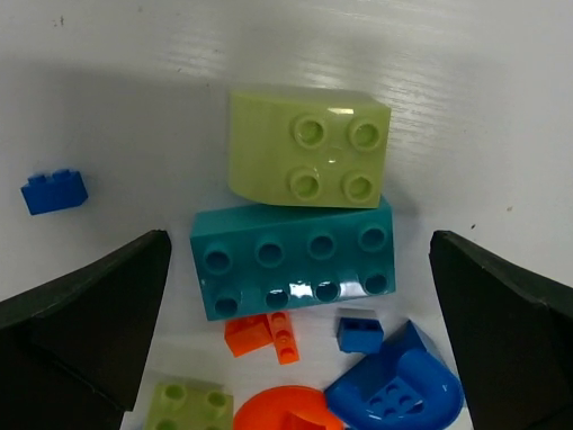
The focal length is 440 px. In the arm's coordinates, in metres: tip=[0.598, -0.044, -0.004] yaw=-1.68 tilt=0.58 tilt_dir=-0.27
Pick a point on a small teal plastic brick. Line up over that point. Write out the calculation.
Small teal plastic brick: at (265, 258)
Where the gripper would land: (298, 238)
Gap right in the picture ≈ -0.012 m
Gap up in the picture ≈ -0.001 m
Picture right, in the arm's axes = (cos(yaw), sin(yaw)) = (cos(-1.68), sin(-1.68)) = (-0.109, -0.994)
Picture up, in the arm's axes = (-sin(yaw), cos(yaw)) = (0.994, -0.109)
Move = gap right × picture right + gap up × picture up = -0.012 × (-0.109, -0.994) + (-0.001) × (0.994, -0.109) = (0.000, 0.012) m
Target = tip + move = (0.598, -0.044) + (0.000, 0.012) = (0.598, -0.032) m
Distance to move = √(0.000² + 0.012²) = 0.012 m
Lined up before moving (within 0.02 m)? 0.012 < 0.02, so yes
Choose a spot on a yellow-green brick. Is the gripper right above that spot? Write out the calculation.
Yellow-green brick: at (306, 146)
Where the gripper would land: (298, 238)
Gap right in the picture ≈ 0.001 m
Gap up in the picture ≈ 0.034 m
Picture right, in the arm's axes = (cos(yaw), sin(yaw)) = (cos(-1.68), sin(-1.68)) = (-0.109, -0.994)
Picture up, in the arm's axes = (-sin(yaw), cos(yaw)) = (0.994, -0.109)
Move = gap right × picture right + gap up × picture up = 0.001 × (-0.109, -0.994) + 0.034 × (0.994, -0.109) = (0.034, -0.005) m
Target = tip + move = (0.598, -0.044) + (0.034, -0.005) = (0.632, -0.049) m
Distance to move = √(0.034² + (-0.005)²) = 0.034 m
Lined up (within 0.02 m)? 0.034 ≥ 0.02, so no
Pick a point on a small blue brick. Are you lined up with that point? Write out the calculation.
Small blue brick: at (54, 191)
Where the gripper would land: (298, 238)
Gap right in the picture ≈ -0.077 m
Gap up in the picture ≈ 0.019 m
Picture right, in the arm's axes = (cos(yaw), sin(yaw)) = (cos(-1.68), sin(-1.68)) = (-0.109, -0.994)
Picture up, in the arm's axes = (-sin(yaw), cos(yaw)) = (0.994, -0.109)
Move = gap right × picture right + gap up × picture up = -0.077 × (-0.109, -0.994) + 0.019 × (0.994, -0.109) = (0.027, 0.074) m
Target = tip + move = (0.598, -0.044) + (0.027, 0.074) = (0.625, 0.030) m
Distance to move = √(0.027² + 0.074²) = 0.079 m
Lined up (within 0.02 m)? 0.079 ≥ 0.02, so no
